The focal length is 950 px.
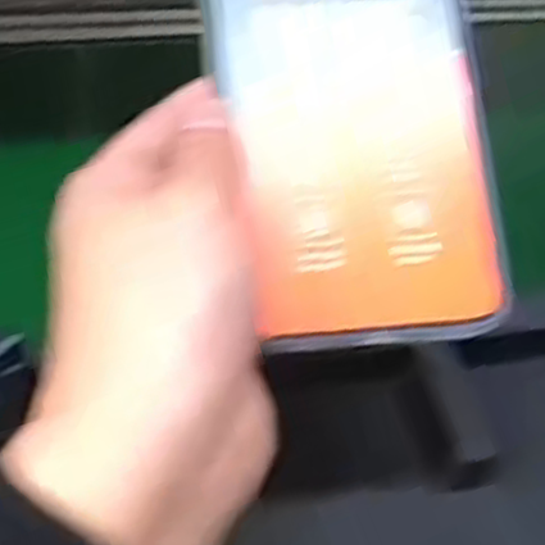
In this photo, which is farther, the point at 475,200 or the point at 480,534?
the point at 480,534

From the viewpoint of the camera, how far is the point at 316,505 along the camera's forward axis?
0.333 metres

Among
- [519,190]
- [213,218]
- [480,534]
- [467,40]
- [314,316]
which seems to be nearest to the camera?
[213,218]

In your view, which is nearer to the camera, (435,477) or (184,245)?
(184,245)

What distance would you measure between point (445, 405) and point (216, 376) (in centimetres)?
16.4

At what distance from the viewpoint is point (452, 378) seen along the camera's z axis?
36.5cm

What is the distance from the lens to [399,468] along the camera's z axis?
34.9 cm

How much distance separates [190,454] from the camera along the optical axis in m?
0.210

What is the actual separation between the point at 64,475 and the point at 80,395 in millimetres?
18

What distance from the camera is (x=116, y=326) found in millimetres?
214

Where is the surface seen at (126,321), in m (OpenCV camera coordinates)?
(-0.033, 0.011, 0.214)

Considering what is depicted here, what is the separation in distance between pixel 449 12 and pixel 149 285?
0.482 feet

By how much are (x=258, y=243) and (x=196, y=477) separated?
8.7cm

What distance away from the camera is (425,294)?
0.279 meters

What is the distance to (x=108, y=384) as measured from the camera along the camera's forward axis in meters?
0.208

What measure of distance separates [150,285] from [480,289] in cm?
10.9

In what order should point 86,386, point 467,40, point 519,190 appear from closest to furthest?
point 86,386 < point 467,40 < point 519,190

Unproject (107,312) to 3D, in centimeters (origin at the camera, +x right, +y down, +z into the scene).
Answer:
(-3.8, 0.9, 21.6)

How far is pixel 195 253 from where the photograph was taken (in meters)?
0.222

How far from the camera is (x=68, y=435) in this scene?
20.2 cm

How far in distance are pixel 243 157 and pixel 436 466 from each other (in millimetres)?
144

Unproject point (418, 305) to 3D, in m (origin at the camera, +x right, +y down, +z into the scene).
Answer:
(0.042, 0.010, 0.278)
